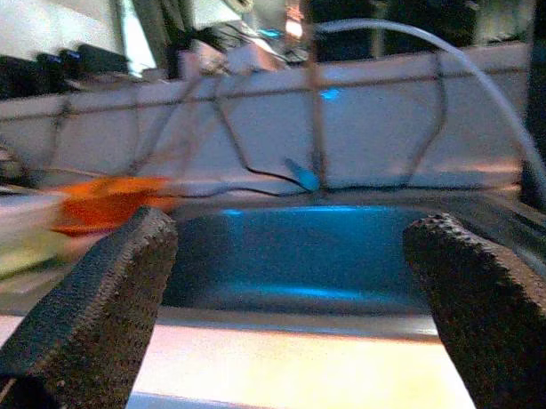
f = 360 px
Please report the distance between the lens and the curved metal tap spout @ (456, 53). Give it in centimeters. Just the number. 37
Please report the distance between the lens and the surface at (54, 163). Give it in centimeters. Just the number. 82
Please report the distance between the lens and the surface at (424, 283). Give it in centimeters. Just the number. 10
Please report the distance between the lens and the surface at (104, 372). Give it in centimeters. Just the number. 6
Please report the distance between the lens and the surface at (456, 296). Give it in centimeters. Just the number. 8
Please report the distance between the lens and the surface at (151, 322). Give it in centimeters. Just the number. 8
